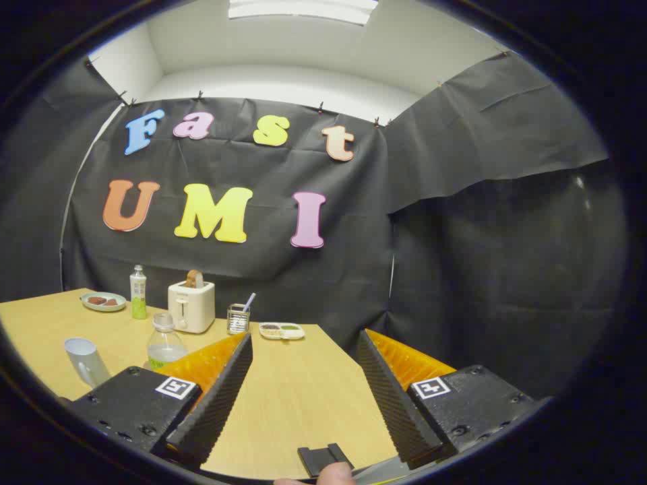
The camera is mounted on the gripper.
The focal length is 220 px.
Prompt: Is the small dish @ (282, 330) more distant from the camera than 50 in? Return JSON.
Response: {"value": false}

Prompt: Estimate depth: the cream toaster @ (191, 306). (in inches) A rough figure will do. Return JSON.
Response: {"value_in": 22}

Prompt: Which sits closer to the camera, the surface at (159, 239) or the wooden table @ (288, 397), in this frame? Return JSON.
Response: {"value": "wooden table @ (288, 397)"}

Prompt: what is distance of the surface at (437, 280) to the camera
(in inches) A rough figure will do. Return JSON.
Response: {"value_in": 30}

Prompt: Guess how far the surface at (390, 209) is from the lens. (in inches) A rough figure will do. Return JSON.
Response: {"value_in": 42}

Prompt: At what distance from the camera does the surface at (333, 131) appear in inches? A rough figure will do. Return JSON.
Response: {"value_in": 44}

